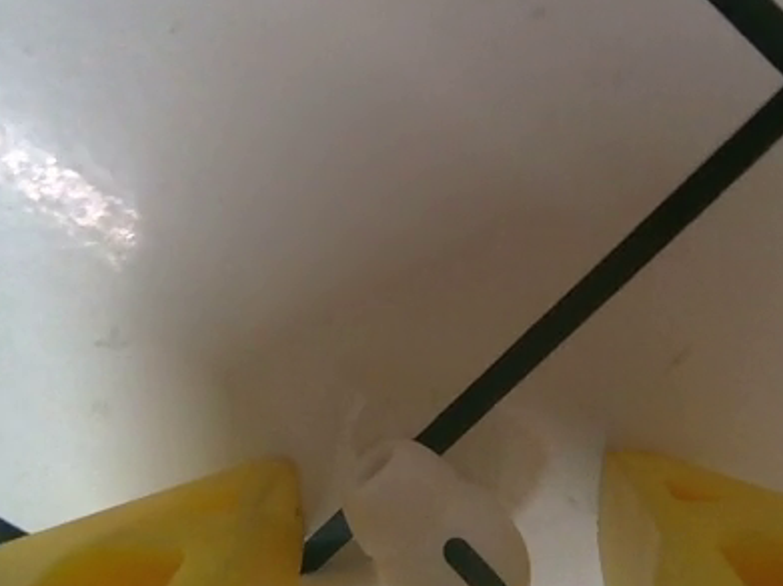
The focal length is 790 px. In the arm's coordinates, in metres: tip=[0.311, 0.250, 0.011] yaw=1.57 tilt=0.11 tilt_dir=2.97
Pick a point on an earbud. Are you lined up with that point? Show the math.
Earbud: at (445, 547)
Spot straight below the gripper: (447, 495)
Error right in the image ≈ -0.001 m
Error up in the image ≈ 0.002 m
Image right, in the arm's axes = (cos(yaw), sin(yaw)) = (cos(1.57), sin(1.57)) = (0.001, 1.000)
Image up, in the arm's axes = (-sin(yaw), cos(yaw)) = (-1.000, 0.001)
Move = error right × image right + error up × image up = -0.001 × (0.001, 1.000) + 0.002 × (-1.000, 0.001) = (-0.002, -0.001) m
Goal = tip + move = (0.311, 0.250) + (-0.002, -0.001) = (0.309, 0.249) m
Length of the move = √((-0.002)² + (-0.001)²) = 0.002 m
Lined up (within 0.02 m)? 0.002 < 0.02, so yes
